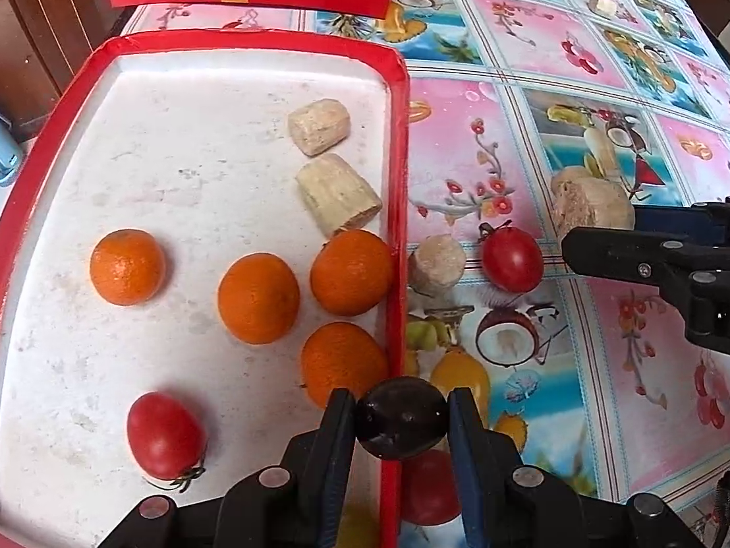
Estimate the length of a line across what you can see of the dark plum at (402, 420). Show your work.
True size ~ 2.4 cm
Edge pixels: (382, 381), (419, 454)
Size in pixels = sqrt((419 - 382)**2 + (454 - 381)**2) = 82 px
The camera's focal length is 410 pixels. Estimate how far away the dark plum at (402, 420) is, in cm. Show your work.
Distance from the camera = focal length * true size / size in pixels = 410 * 2.4 / 82 = 12.0 cm
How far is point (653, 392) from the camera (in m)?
0.20
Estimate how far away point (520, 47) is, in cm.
28.7
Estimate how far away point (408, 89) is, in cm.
20.5
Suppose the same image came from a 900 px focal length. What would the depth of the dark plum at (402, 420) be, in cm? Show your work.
Distance from the camera = focal length * true size / size in pixels = 900 * 2.4 / 82 = 26.3 cm
